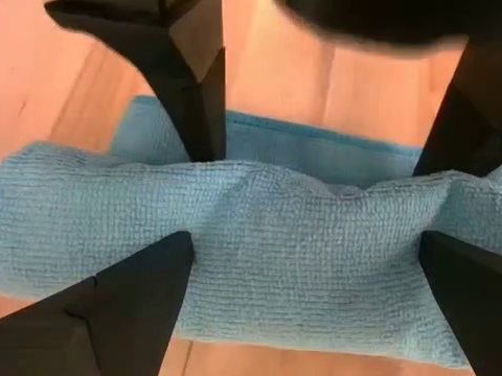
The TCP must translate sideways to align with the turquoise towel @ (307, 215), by 0.4 cm left.
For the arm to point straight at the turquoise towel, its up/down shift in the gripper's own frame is 1.3 cm up.
